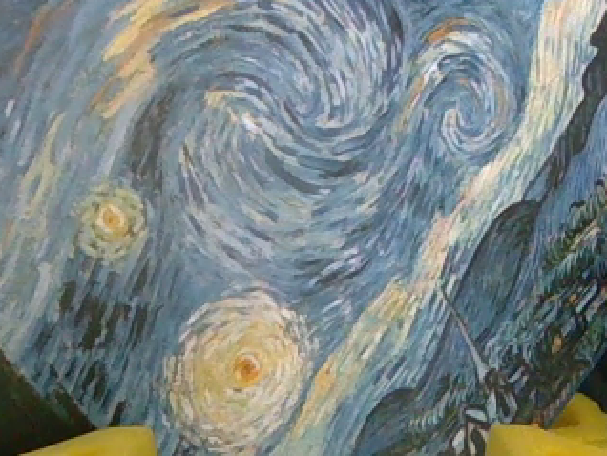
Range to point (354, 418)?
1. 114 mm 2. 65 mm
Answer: 1.
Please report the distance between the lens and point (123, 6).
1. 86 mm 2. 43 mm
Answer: 1.
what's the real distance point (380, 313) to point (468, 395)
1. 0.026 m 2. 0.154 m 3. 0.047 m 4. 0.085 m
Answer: 1.
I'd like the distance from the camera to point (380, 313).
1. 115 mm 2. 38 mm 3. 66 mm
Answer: 1.
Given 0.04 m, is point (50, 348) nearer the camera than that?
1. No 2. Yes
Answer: 1.
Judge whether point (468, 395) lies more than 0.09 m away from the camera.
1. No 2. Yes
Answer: 2.
